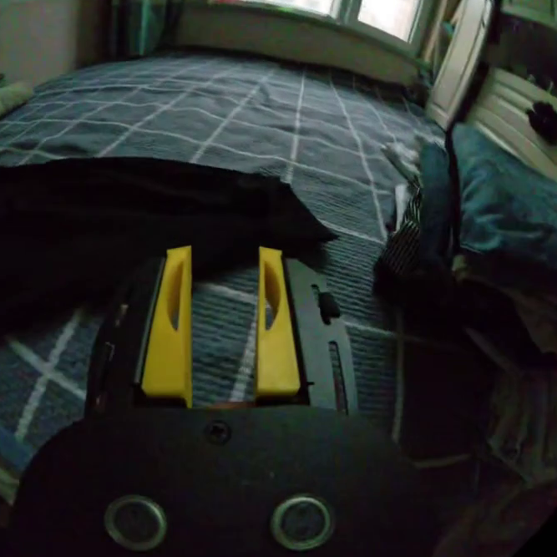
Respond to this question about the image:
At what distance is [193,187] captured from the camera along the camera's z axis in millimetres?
384

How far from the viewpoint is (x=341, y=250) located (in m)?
0.426

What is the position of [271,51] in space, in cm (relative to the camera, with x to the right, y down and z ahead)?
(4.4, -191.7, 142.7)

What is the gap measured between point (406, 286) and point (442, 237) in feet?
0.335

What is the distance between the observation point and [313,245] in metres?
0.415

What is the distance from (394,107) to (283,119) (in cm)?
127.4

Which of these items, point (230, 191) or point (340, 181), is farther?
point (340, 181)

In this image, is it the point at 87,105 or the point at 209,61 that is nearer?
the point at 87,105

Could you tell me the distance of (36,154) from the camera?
33.5 centimetres

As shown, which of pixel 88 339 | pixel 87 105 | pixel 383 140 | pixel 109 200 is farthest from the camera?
pixel 383 140

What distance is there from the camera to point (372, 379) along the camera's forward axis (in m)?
0.312

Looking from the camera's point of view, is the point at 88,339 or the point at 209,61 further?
the point at 209,61

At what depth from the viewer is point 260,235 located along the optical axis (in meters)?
0.374

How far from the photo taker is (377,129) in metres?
0.903

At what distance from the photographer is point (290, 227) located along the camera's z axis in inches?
15.66

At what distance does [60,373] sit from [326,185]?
0.611 m

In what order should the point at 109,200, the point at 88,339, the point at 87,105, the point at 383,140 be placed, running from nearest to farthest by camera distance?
the point at 88,339, the point at 109,200, the point at 87,105, the point at 383,140

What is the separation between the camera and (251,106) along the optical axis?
2.422 feet

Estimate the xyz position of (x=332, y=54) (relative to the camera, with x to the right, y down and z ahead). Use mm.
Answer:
(574, -1866, 1433)

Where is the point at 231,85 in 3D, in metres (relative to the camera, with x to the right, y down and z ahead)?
(-0.182, -0.895, 0.848)

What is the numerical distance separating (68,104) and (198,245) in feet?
3.146

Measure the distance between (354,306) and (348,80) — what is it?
82.15 inches

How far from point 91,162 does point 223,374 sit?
1.528 feet
